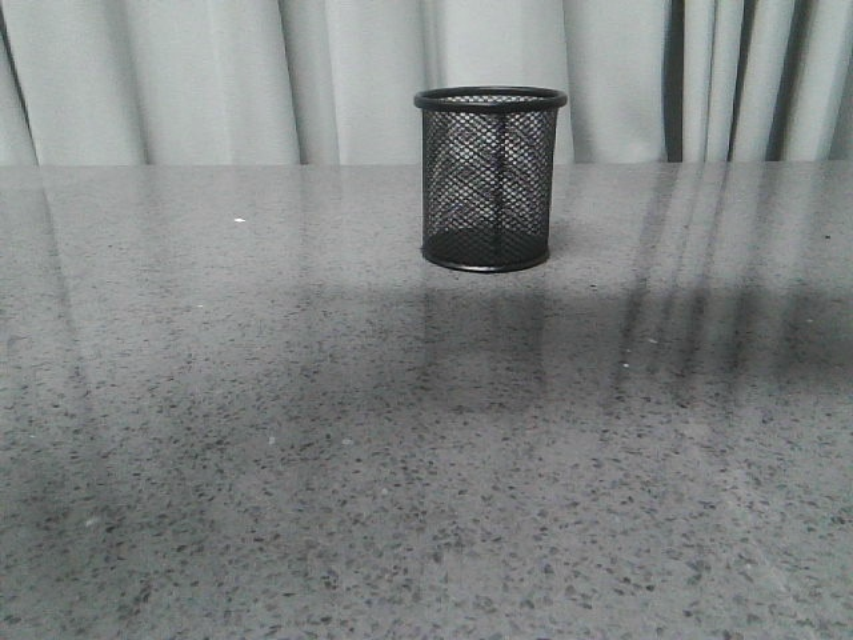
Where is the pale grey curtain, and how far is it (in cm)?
(83, 82), 63.7 cm
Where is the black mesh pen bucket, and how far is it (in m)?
(495, 219), 0.371 m
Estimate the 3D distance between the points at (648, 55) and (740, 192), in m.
0.18
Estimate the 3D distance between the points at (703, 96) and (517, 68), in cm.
19.4
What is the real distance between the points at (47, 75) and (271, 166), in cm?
22.5
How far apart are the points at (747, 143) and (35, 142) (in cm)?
73.2
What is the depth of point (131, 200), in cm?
68.6
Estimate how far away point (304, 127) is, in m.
0.70
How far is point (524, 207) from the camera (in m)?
0.37
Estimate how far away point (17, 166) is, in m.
0.67
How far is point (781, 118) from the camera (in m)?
0.74
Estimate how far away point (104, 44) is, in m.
0.63
